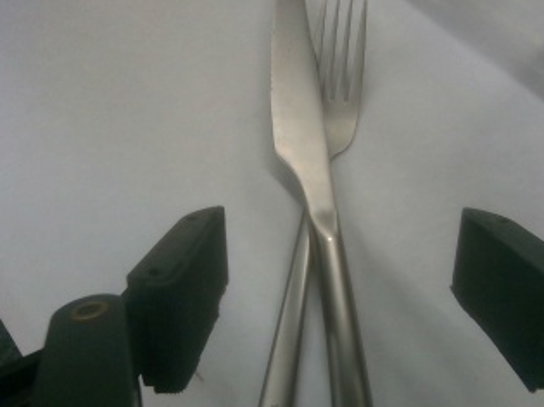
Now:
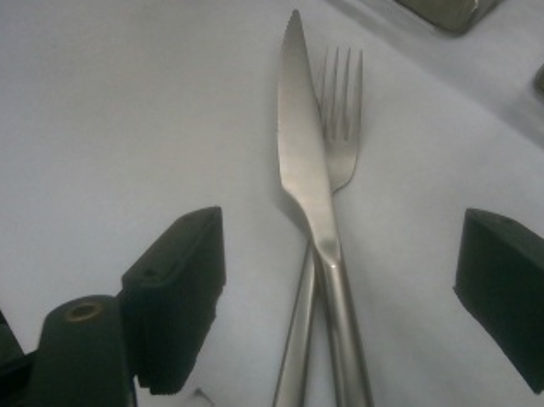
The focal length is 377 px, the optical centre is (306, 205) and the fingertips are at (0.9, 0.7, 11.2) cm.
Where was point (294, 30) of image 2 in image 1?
out of view
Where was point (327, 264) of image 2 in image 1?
[323, 237]
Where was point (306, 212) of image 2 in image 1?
[301, 180]
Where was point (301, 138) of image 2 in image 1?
[297, 98]
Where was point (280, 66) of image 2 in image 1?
[275, 13]
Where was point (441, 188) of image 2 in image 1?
[446, 156]
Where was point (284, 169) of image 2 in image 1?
[277, 132]
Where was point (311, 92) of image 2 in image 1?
[309, 45]
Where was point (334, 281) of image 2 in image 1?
[330, 256]
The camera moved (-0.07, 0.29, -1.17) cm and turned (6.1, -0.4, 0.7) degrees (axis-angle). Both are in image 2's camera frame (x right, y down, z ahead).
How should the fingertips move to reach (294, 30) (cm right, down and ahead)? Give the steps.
In image 1: out of view, so can't triangulate
Estimated depth ≈ 17.9 cm
Right of the camera = (x − centre x) × depth / focal length = (294 − 306) × 17.9 / 377 = -0.6 cm
Down from the camera = (y − centre y) × depth / focal length = (30 − 205) × 17.9 / 377 = -8.3 cm
Offset = (right, down, depth) − fingertips = (-0.6, -8.3, 17.9) − (0.9, 0.7, 11.2) = (-1.5, -9.0, 6.7) cm
Between the fingers? no
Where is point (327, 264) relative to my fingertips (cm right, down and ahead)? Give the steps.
In image 1: (323, 237)
Lens distortion: small
Corrected for the turn = (323, 237) rotated by (-6.1, 0.4, -0.7) degrees = (327, 278)
Parallax in y = 278 − 264 = 14 px
Pixels from centre = 278 − 205 = 73 px
Depth = (focal length × move down − pixels from centre × move ahead) / parallax = (377 × 0.29 − 73 × (-1.17)) / 14 = (109.33 − (-85.41)) / 14 = 194.74 / 14 = 13.9 cm
Right of the camera = (x − centre x) × depth / focal length = (327 − 306) × 13.9 / 377 = 0.8 cm
Down from the camera = (y − centre y) × depth / focal length = (264 − 205) × 13.9 / 377 = 2.2 cm
Offset = (right, down, depth) − fingertips = (0.8, 2.2, 13.9) − (0.9, 0.7, 11.2) = (-0.1, 1.5, 2.7) cm
Between the fingers? no
